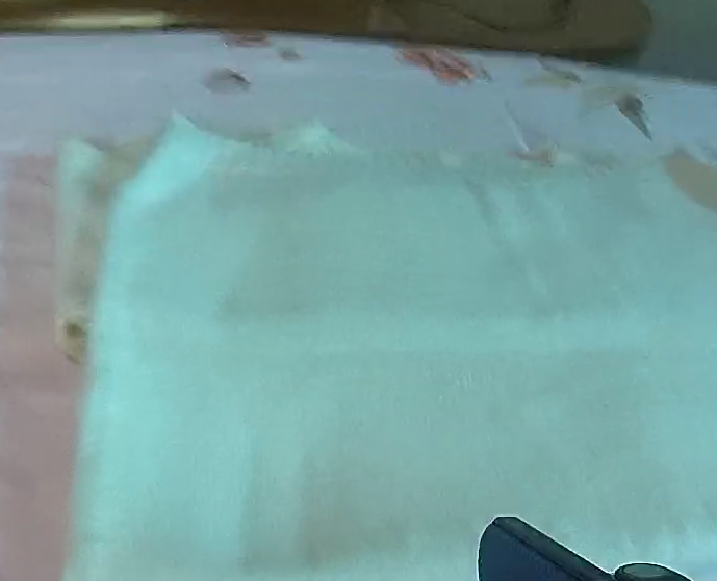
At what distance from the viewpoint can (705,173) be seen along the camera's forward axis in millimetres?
450

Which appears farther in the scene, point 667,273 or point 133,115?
point 133,115

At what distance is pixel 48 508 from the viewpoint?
0.23 meters

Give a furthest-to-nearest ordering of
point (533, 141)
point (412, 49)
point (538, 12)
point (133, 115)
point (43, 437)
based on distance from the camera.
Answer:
point (538, 12) > point (412, 49) > point (533, 141) > point (133, 115) > point (43, 437)

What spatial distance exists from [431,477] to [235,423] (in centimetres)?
7.0

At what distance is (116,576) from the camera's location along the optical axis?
20.9 centimetres

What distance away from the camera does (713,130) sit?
582 mm

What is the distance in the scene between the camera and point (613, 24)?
105.9 centimetres

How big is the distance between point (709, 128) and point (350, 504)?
487mm

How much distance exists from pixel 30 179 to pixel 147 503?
22.2 centimetres

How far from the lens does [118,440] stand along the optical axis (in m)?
0.25

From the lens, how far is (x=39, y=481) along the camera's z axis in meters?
0.23

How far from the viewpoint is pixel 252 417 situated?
0.882ft

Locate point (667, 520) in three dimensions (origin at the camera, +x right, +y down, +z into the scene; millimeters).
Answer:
(115, 81, 260)

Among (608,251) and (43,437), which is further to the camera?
(608,251)

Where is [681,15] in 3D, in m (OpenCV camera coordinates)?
(0.620, -0.517, 1.317)

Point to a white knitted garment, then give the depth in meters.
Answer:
[445,368], 0.306 meters

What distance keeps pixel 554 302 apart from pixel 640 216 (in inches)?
4.28
